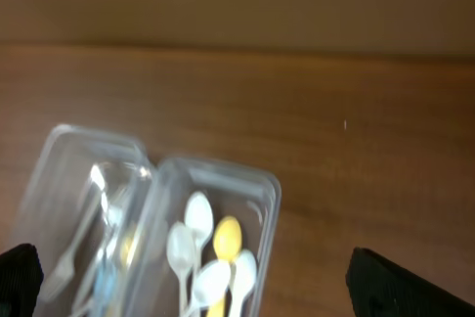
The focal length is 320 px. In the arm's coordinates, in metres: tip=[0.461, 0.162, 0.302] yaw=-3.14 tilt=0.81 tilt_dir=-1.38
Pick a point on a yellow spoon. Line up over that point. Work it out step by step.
Yellow spoon: at (228, 234)
Going straight down, the gripper lands at: (243, 263)
Offset right in the picture ≈ -0.017 m
Offset up in the picture ≈ 0.033 m
Picture right, in the arm's axes = (cos(yaw), sin(yaw)) = (cos(-3.14), sin(-3.14)) = (-1.000, -0.002)
Picture up, in the arm's axes = (-sin(yaw), cos(yaw)) = (0.002, -1.000)
Move = offset right × picture right + offset up × picture up = -0.017 × (-1.000, -0.002) + 0.033 × (0.002, -1.000) = (0.017, -0.033) m
New position = tip + move = (0.461, 0.162) + (0.017, -0.033) = (0.478, 0.129) m
Length of the move = √(0.017² + (-0.033)²) = 0.037 m
Lined up already (within 0.02 m)? 0.037 ≥ 0.02, so no
